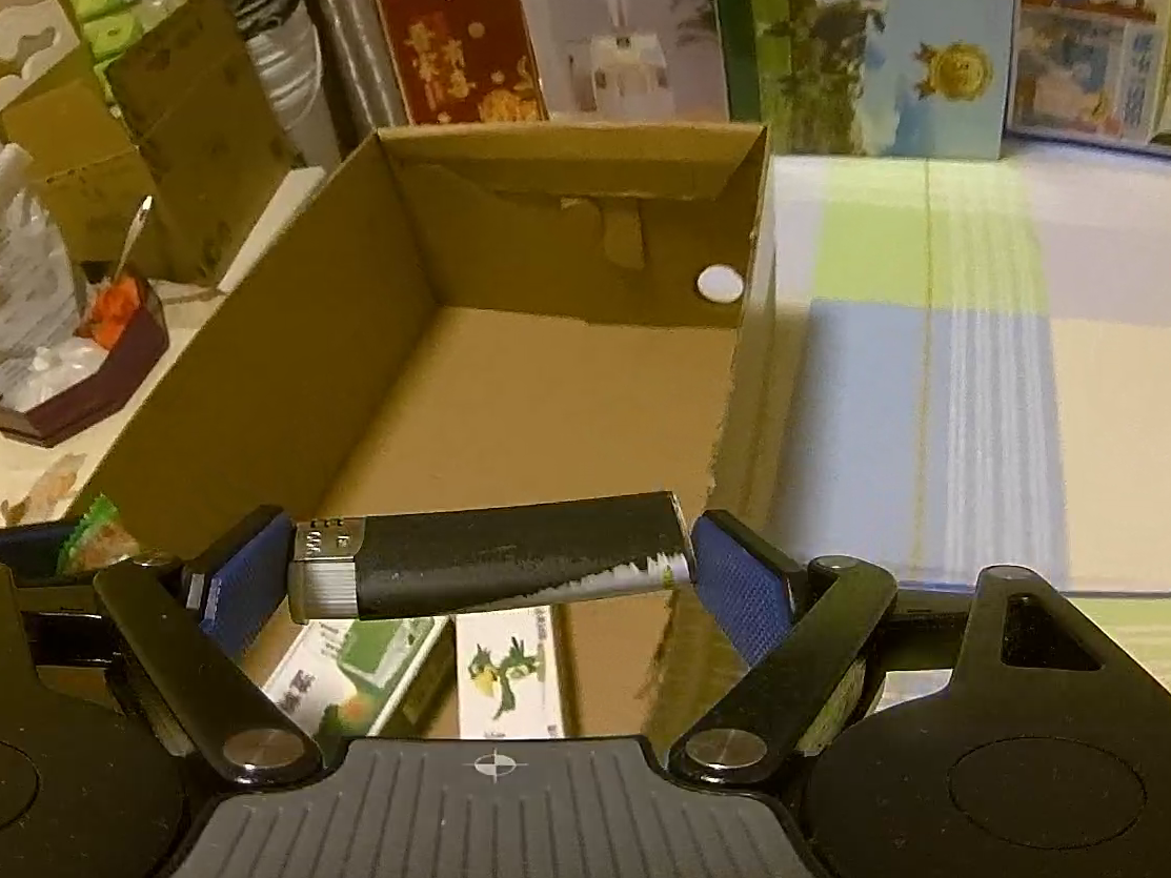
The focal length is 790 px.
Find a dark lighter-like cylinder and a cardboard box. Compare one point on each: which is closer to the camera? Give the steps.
Dark lighter-like cylinder: pixel (591, 548), depth ≈ 13.4 cm
Cardboard box: pixel (194, 139), depth ≈ 116.6 cm
Comparison: 13.4 < 116.6
Closer to the camera: dark lighter-like cylinder
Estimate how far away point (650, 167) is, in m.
0.37
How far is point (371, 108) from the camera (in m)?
1.69
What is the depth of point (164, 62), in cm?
109.2
